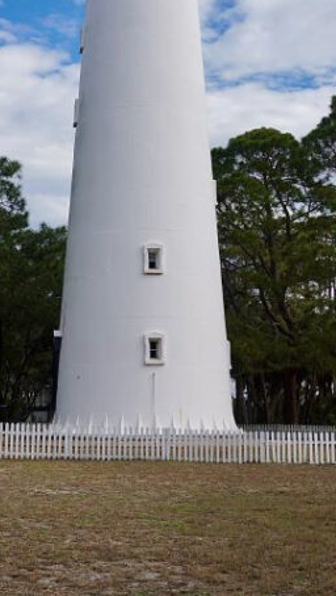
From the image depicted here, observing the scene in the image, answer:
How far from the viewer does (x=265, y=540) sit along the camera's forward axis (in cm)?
1060

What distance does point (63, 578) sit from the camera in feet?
27.9

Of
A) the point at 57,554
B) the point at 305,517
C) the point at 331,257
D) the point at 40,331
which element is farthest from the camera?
the point at 40,331

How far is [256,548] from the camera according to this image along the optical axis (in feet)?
33.1

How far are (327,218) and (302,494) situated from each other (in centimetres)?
1738

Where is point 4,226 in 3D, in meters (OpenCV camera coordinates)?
(-5.62, -2.45, 31.51)

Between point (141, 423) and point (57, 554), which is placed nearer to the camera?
point (57, 554)

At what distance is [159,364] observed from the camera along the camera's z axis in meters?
22.4

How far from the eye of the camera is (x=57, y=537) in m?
10.5

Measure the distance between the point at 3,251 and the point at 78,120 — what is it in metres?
8.03

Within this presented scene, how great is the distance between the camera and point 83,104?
944 inches

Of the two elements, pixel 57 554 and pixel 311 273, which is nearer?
pixel 57 554

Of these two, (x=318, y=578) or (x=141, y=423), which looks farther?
(x=141, y=423)

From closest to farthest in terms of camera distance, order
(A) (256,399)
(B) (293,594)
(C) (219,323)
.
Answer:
(B) (293,594) → (C) (219,323) → (A) (256,399)

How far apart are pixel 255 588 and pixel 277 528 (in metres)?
3.28

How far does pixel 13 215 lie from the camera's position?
3205 centimetres

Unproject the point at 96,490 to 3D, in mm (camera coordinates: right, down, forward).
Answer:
(-1147, 3013, 15128)

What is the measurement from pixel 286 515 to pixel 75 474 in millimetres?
6163

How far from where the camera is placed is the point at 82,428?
71.9 ft

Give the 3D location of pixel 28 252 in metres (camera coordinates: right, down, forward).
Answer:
(-5.49, -1.79, 36.19)

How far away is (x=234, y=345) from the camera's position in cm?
3190

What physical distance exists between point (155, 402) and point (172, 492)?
24.2 ft

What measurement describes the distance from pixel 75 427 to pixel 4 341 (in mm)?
20134
